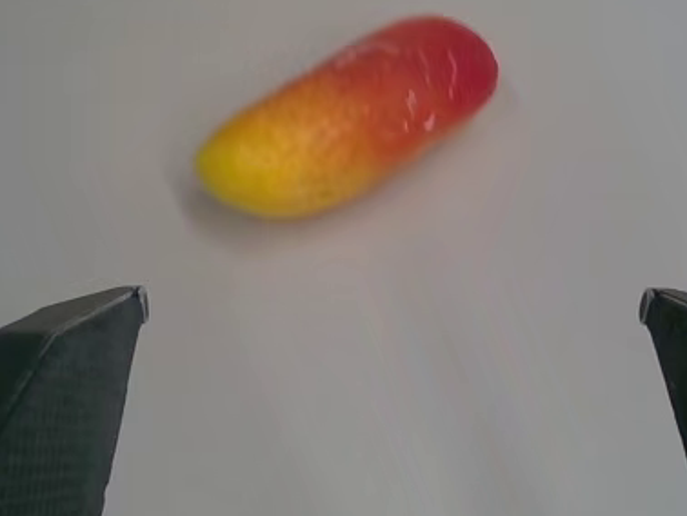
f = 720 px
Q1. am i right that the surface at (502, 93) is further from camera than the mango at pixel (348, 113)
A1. yes

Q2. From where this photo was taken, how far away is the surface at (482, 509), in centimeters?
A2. 21.2 centimeters

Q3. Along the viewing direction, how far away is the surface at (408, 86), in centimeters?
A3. 23.2 centimeters

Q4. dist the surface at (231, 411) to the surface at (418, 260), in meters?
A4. 0.082 meters

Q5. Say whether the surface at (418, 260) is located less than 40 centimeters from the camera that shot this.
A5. yes

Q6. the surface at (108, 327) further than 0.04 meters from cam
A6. yes

